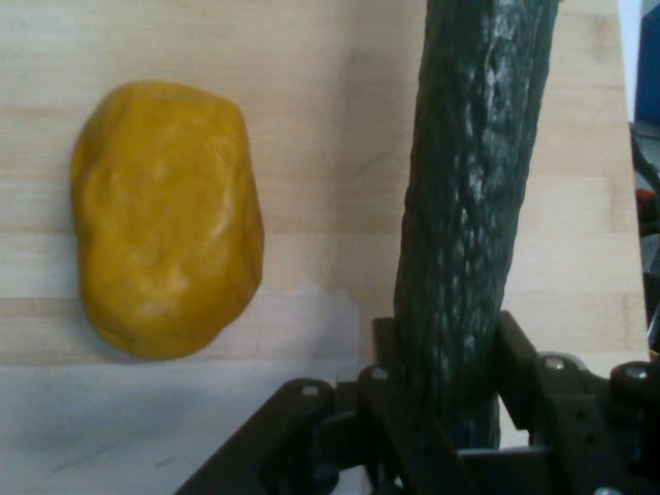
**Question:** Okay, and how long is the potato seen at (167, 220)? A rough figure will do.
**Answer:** 0.09 m

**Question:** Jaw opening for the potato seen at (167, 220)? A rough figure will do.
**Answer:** 0.06 m

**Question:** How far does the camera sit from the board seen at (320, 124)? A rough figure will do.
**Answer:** 0.25 m

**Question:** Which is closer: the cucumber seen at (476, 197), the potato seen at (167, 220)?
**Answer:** The cucumber

